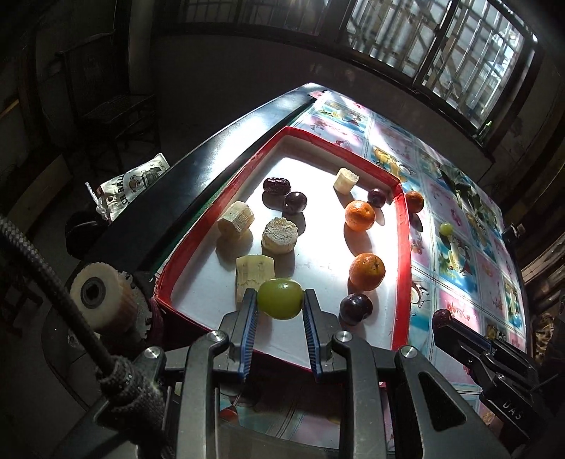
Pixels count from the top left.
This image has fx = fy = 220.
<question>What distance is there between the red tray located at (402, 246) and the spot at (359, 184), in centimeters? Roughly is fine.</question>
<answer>12 cm.</answer>
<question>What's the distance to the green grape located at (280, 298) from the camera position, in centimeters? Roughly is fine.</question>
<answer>11 cm.</answer>
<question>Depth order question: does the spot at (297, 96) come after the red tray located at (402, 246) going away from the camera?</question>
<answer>Yes.</answer>
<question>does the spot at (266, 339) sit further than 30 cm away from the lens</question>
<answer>No.</answer>
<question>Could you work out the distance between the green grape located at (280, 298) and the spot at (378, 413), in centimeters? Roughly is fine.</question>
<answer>8 cm.</answer>
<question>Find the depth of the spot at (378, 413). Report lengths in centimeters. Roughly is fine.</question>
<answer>4 cm.</answer>
